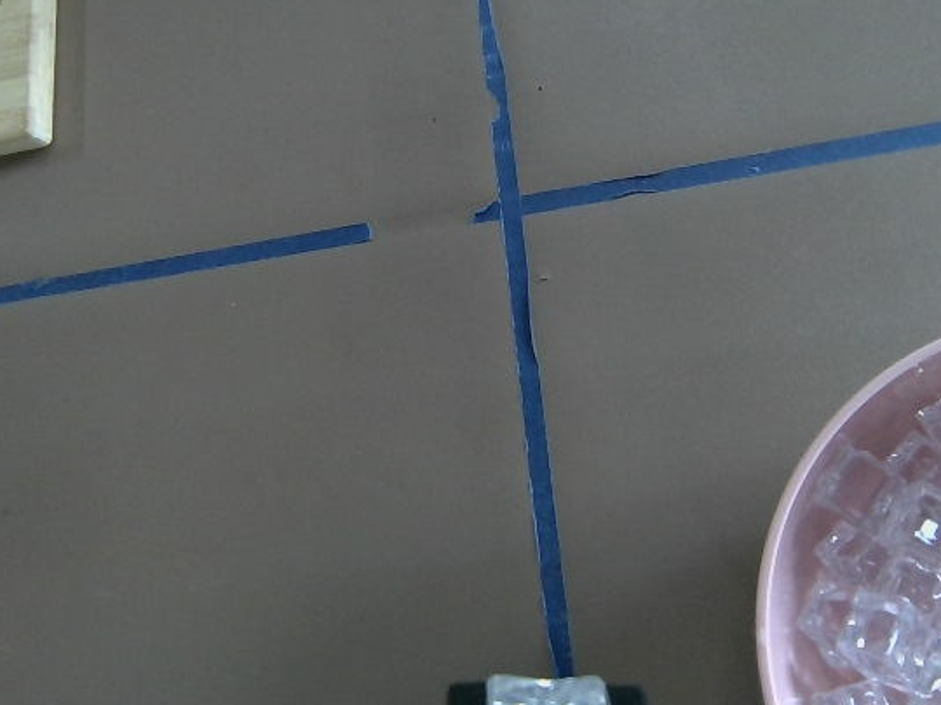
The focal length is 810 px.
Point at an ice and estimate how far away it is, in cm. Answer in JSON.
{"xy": [541, 691], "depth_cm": 14.9}
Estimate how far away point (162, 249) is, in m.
0.429
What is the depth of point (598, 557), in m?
0.351
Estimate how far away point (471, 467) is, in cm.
37.1
